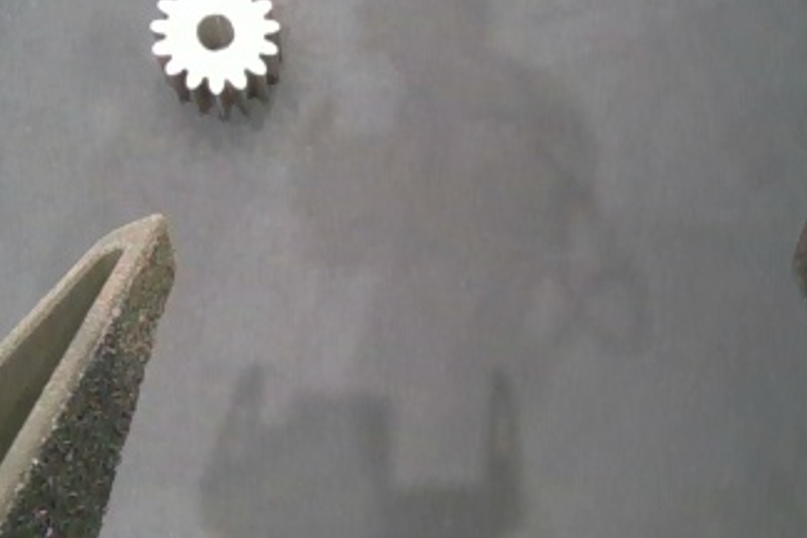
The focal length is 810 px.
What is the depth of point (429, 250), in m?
0.354
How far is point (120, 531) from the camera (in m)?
0.326
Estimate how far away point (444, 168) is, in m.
0.359
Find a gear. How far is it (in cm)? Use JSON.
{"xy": [217, 51], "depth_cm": 34.3}
